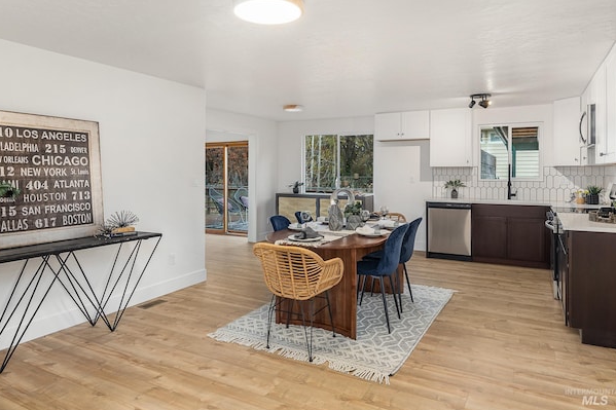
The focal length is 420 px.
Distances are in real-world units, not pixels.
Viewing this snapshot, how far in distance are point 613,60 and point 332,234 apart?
261 centimetres

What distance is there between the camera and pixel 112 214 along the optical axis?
3975 mm

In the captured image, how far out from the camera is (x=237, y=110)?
6799 millimetres

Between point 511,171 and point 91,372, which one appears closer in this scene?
point 91,372

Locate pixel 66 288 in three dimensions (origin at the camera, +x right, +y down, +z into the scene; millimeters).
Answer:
(-2051, 706, 3557)

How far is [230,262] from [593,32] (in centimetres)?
496

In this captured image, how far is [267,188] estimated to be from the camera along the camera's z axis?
812 centimetres

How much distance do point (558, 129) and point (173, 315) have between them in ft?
17.9

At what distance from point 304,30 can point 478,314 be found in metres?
2.92

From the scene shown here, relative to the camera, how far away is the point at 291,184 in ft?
27.2

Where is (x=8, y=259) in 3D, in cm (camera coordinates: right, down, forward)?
(-192, 35, 268)

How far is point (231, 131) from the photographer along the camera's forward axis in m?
7.06

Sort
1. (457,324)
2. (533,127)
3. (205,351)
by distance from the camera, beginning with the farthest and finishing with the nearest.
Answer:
(533,127) > (457,324) > (205,351)

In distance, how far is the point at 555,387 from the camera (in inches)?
103

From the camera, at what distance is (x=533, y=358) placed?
3025mm

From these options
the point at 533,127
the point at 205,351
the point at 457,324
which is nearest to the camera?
the point at 205,351

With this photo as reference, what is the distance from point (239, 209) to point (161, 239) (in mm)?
4352

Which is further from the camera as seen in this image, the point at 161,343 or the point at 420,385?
the point at 161,343

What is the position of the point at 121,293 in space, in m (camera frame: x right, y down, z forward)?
(-1.81, 0.86, 4.10)

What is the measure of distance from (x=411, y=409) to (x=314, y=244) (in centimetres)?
134

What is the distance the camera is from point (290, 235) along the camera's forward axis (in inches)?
146

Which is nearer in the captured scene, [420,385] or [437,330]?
[420,385]

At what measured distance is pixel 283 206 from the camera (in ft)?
26.2
